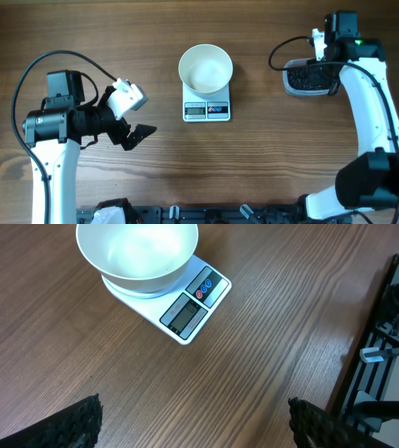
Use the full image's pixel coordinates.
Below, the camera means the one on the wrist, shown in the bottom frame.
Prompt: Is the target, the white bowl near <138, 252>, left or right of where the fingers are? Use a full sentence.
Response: Horizontally, the white bowl near <138, 252> is offset from the gripper to the left.

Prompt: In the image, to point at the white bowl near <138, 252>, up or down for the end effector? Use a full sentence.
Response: In the wrist camera image, pointing straight at the white bowl near <138, 252> requires the gripper to move up.

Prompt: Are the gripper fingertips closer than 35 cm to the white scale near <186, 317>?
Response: Yes.

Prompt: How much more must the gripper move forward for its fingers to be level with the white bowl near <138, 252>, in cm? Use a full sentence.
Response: Only counting the approach direction, the white bowl near <138, 252> is forward of the fingertip plane by 30.1 cm.

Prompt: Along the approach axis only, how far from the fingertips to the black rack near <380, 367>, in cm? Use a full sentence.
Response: The forward distance from the fingertips along the gripper's pointing direction to the black rack near <380, 367> is 22.7 cm.

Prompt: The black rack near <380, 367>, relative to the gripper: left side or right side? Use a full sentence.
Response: The black rack near <380, 367> is positioned to the gripper's right.

